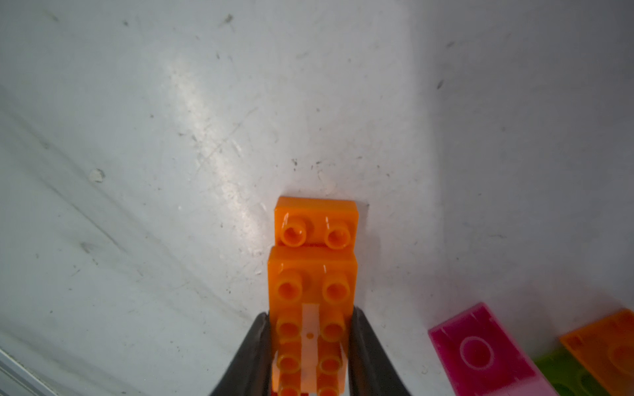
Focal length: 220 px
the long orange lego brick at pixel (x=312, y=281) observed depth	79 millimeters
pixel (x=104, y=280) farther than pixel (x=562, y=68) by	40 millimeters
range the long orange lego brick at pixel (x=312, y=281) to pixel (x=467, y=326)	91 millimeters
pixel (x=229, y=300) depth (from camera)	114 millimeters
distance from camera to pixel (x=70, y=303)	118 millimeters
distance between pixel (x=454, y=188) and pixel (x=229, y=300)	115 millimeters
